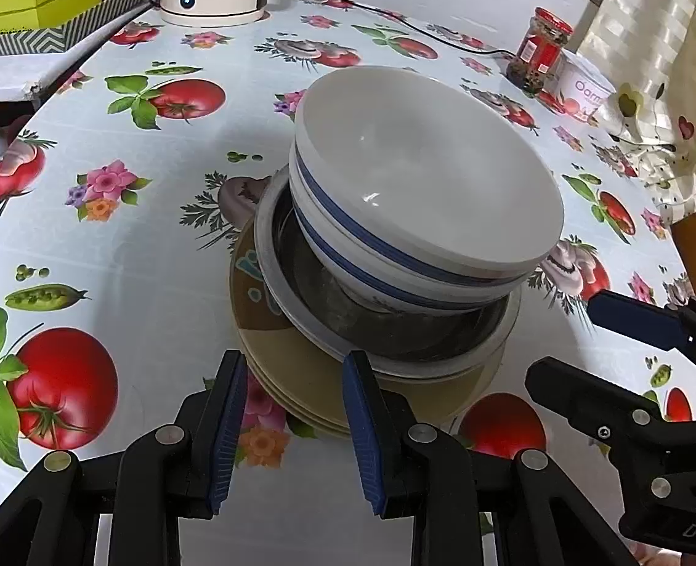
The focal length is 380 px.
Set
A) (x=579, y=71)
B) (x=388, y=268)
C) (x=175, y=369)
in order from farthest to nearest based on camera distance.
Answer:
1. (x=579, y=71)
2. (x=175, y=369)
3. (x=388, y=268)

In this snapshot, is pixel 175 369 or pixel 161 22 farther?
pixel 161 22

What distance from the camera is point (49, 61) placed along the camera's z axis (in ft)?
0.912

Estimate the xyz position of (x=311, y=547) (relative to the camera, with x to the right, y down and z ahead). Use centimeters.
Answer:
(-1.2, 12.4, 14.5)

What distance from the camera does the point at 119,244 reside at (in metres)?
0.195

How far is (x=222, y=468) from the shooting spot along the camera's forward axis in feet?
0.247

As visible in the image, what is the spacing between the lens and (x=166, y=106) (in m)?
0.267

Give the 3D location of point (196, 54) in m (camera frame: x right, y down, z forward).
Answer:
(-0.151, -0.241, 0.321)

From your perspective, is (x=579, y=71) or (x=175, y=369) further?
(x=579, y=71)

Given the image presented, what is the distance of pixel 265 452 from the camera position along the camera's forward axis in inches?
6.44

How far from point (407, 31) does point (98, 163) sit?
50.7cm

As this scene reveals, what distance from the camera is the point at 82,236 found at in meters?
0.189

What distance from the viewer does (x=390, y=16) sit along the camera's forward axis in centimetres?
52.5

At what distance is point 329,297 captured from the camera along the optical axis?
153 mm

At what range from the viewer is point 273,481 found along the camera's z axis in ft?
0.517

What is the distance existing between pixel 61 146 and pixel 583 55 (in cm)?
90.5

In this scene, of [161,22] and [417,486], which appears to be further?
[161,22]

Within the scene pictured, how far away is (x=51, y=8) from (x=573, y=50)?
0.967m

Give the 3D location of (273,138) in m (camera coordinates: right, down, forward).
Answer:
(-0.056, -0.111, 0.273)

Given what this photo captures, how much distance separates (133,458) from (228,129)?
0.262 m

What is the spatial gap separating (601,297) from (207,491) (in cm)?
19.0

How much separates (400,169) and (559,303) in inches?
7.75

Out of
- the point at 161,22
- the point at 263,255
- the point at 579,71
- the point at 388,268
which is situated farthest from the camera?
the point at 579,71
